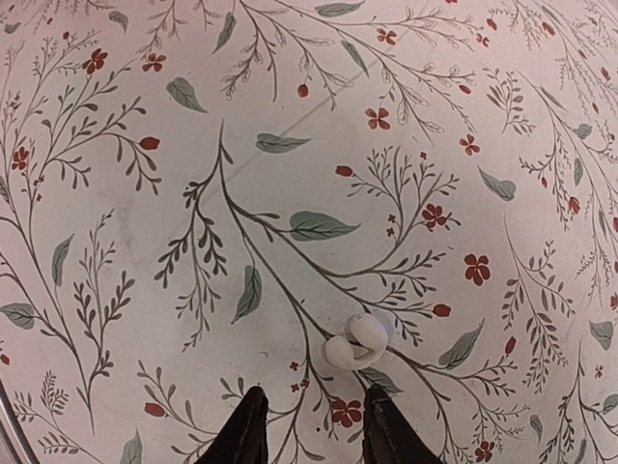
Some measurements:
How far from the spot at column 449, row 363 is the spot at column 568, row 226 in mm?
116
Is the spot at column 568, row 226 more in the foreground than the spot at column 440, row 393? (Y/N)
N
distance from camera to the spot at column 329, row 46 in mm?
170
Judging by depth only, is the spot at column 521, row 395 nearer to the viewer than the spot at column 507, row 54? (Y/N)
Y
what depth is the spot at column 449, row 363 at
Use mm.
144
What's the distance from my viewpoint to the spot at column 121, row 151 in mm?
150
Give the 3D distance separating the spot at column 329, row 46 and the spot at column 521, row 395. Use mm.
227
